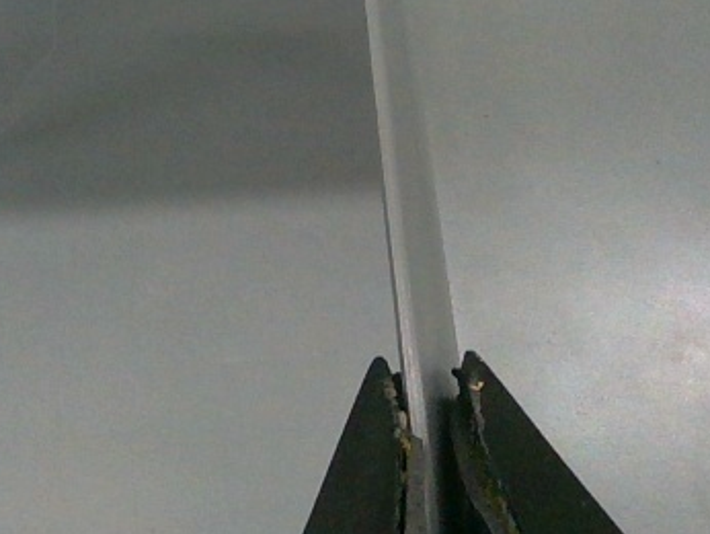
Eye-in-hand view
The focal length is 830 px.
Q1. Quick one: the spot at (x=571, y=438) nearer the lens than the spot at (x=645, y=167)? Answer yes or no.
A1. yes

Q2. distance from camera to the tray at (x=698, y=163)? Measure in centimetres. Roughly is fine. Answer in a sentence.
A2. It's roughly 13 centimeters from the lens.

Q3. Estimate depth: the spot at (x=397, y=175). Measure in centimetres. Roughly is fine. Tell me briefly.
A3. Looks like 11 centimeters.

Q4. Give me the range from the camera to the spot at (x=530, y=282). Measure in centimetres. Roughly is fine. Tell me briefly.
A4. Roughly 11 centimeters from the viewpoint.

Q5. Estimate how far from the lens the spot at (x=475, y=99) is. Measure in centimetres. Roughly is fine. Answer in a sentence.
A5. I'd estimate 13 centimeters.

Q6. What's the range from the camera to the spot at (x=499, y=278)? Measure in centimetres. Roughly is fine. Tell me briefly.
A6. About 11 centimeters from the camera.

